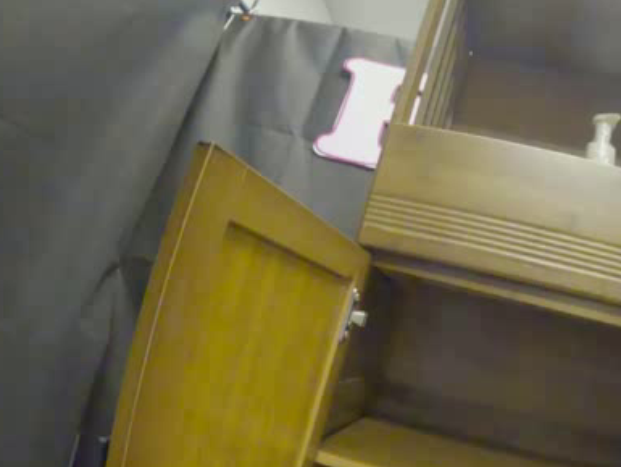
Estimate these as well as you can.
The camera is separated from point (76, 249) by 93.9 cm.
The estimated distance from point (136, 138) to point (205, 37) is 38.3 cm.
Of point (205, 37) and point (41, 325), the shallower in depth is point (41, 325).
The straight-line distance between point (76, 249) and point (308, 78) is 70.6 cm.
